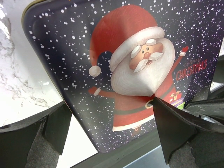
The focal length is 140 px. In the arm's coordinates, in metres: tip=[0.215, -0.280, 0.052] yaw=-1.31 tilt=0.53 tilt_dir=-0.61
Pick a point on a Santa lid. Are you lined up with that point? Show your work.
Santa lid: pixel (140, 52)
Where the gripper would land: (112, 101)
Offset right in the image ≈ 0.013 m
Offset up in the image ≈ 0.060 m
Image right, in the arm's axes = (cos(yaw), sin(yaw)) = (cos(-1.31), sin(-1.31)) = (0.258, -0.966)
Image up, in the arm's axes = (-sin(yaw), cos(yaw)) = (0.966, 0.258)
Move = offset right × image right + offset up × image up = 0.013 × (0.258, -0.966) + 0.060 × (0.966, 0.258) = (0.061, 0.003) m
Target = tip + move = (0.215, -0.280) + (0.061, 0.003) = (0.276, -0.277) m
Distance to move = √(0.061² + 0.003²) = 0.061 m
Lined up (within 0.02 m)? 0.061 ≥ 0.02, so no
